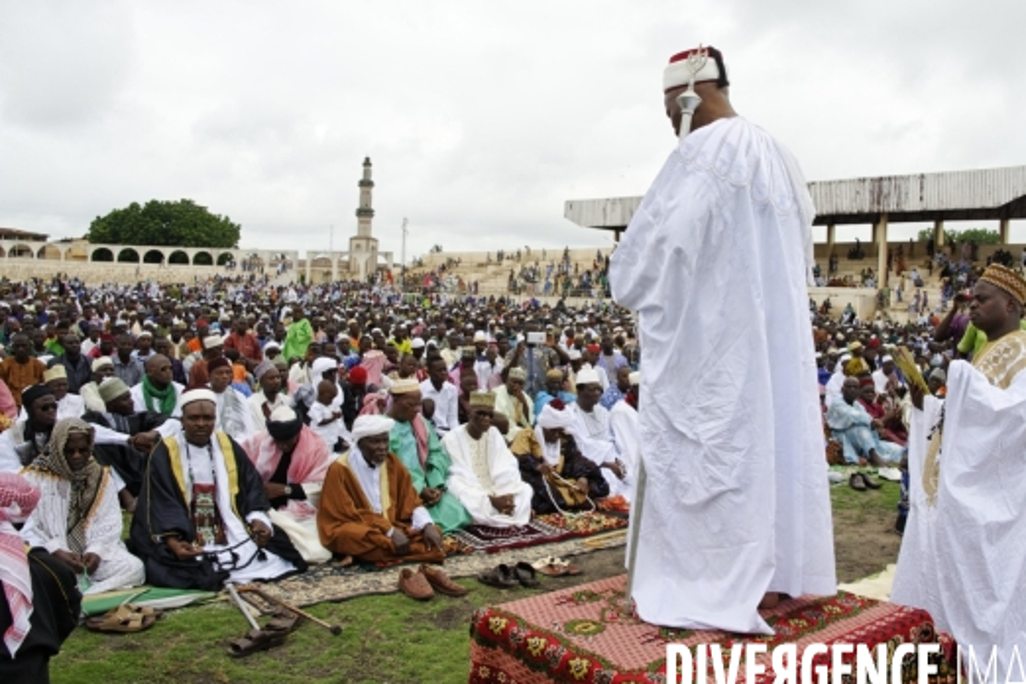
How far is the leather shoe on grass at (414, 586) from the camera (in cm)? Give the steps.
Edges: (398, 588), (433, 588)
Physical span ~ 19.6 cm
Span in pixels = 433 - 398 = 35 px
Focal length ~ 850 px
Distance from the camera = focal length * physical span / span in pixels = 850 * 19.6 / 35 = 476.0 cm
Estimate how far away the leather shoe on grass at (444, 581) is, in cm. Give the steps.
Edges: (421, 566), (459, 596)
Physical span ~ 27.9 cm
Span in pixels = sqrt((459 - 421)**2 + (596 - 566)**2) = 48 px
Distance from the camera = focal length * physical span / span in pixels = 850 * 27.9 / 48 = 494.1 cm
